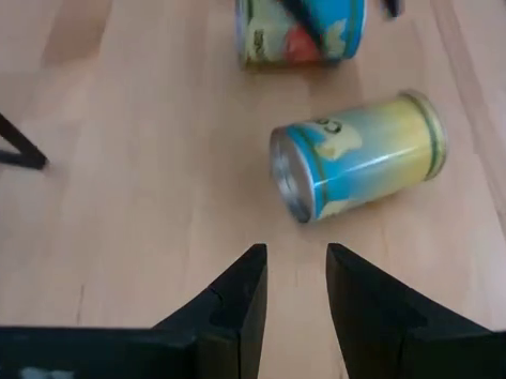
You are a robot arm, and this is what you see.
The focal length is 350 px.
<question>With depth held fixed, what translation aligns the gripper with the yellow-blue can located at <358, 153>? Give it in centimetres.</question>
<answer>right: 4.8 centimeters; up: 0.8 centimeters</answer>
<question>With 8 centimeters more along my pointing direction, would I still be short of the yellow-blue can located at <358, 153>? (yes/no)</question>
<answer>yes</answer>
